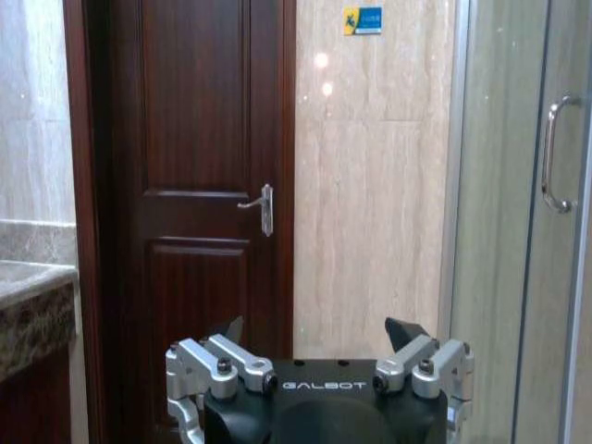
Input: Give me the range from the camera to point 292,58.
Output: ~970 millimeters.
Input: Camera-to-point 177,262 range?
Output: ~1184 millimeters.
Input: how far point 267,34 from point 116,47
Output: ~584 millimeters.
